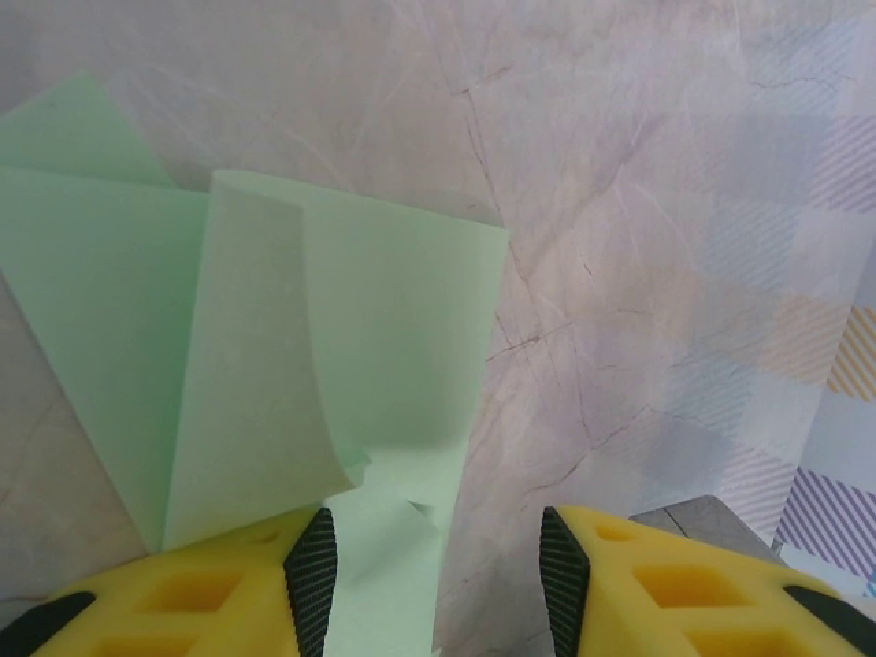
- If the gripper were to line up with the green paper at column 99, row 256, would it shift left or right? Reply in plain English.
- The side of the gripper that the green paper at column 99, row 256 is on is the left.
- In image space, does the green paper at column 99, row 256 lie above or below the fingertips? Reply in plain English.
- In the picture, the green paper at column 99, row 256 is above the fingertips.
